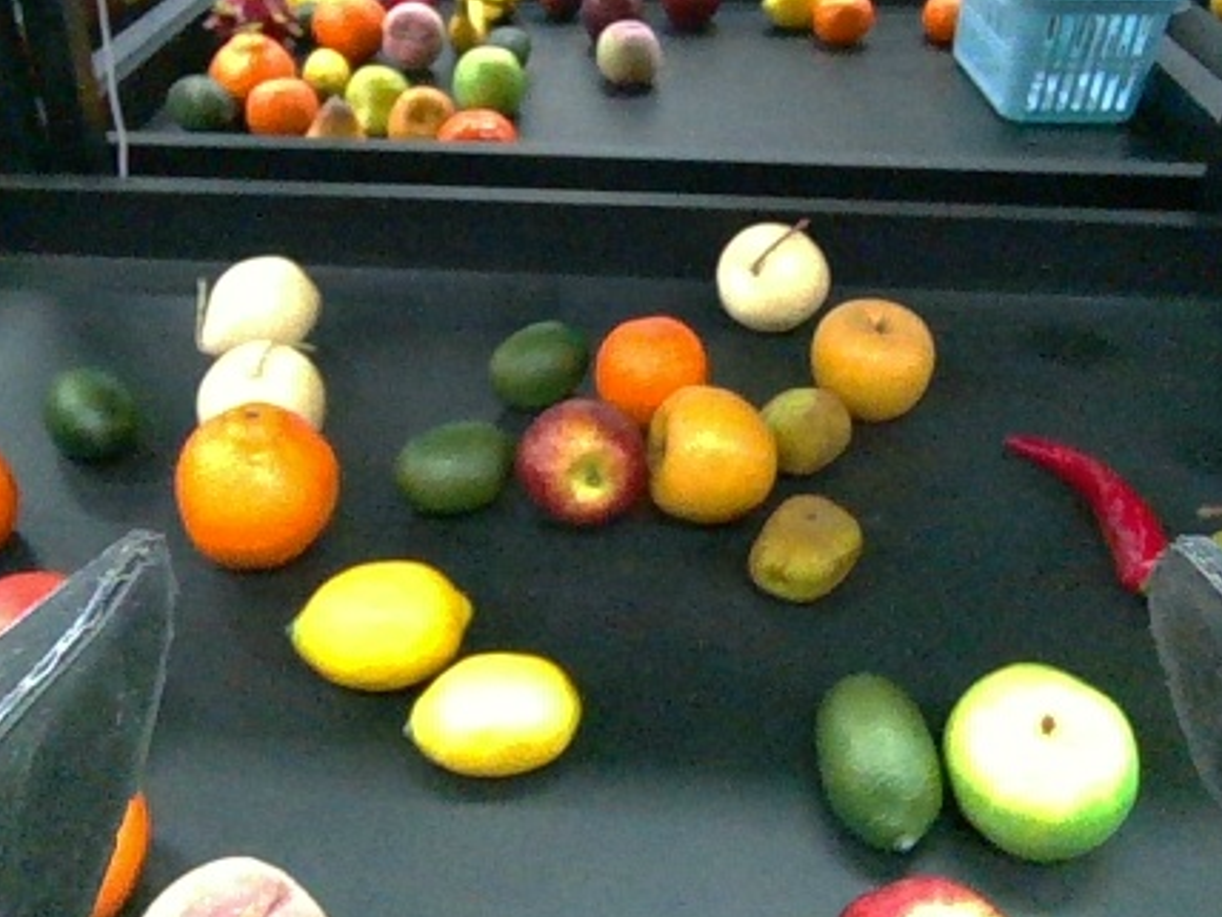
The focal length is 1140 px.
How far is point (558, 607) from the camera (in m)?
0.68
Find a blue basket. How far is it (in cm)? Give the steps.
Location: (1069, 9)
Edges: (960, 1), (1189, 1)
Size in pixels = 1189 - 960 = 229 px
Actual size ~ 30.5 cm
Depth = focal length * actual size / size in pixels = 1140 * 30.5 / 229 = 151.8 cm
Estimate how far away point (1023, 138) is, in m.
1.49
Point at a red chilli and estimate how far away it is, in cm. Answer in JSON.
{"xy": [1086, 492], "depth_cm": 75.6}
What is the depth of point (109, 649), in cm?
8.7
